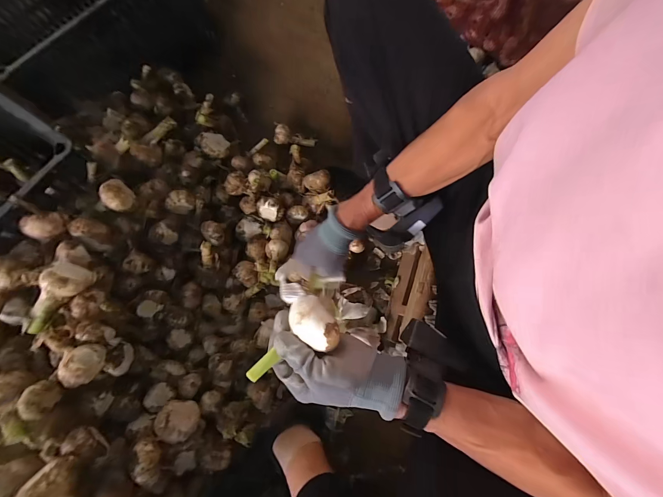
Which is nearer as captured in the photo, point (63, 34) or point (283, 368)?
point (283, 368)

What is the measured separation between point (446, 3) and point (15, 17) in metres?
1.004

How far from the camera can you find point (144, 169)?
0.621 meters

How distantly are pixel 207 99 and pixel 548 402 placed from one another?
0.749m

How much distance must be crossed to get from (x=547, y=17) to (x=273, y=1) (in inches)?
27.71

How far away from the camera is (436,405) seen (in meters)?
0.265

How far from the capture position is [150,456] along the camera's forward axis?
42.5 cm

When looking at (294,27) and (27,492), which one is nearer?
(27,492)

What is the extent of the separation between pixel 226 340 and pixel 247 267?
154 mm

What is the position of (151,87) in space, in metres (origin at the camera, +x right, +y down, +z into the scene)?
(-0.417, -0.373, 0.666)

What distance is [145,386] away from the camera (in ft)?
1.711

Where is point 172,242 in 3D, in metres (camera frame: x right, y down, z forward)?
(-0.306, -0.012, 0.553)

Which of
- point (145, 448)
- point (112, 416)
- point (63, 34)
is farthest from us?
point (63, 34)

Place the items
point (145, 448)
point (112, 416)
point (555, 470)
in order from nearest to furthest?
point (555, 470) → point (145, 448) → point (112, 416)

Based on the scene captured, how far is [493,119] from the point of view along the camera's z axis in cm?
28.1

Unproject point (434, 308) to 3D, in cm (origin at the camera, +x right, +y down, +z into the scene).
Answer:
(15.7, 9.1, 43.9)

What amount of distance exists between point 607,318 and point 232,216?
1.973ft

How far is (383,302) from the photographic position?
619 millimetres

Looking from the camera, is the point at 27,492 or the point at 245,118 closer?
the point at 27,492

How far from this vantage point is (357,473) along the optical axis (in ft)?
1.821

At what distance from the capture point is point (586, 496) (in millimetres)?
220

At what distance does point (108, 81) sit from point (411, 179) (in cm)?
71.0

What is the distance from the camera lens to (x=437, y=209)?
36.2 centimetres
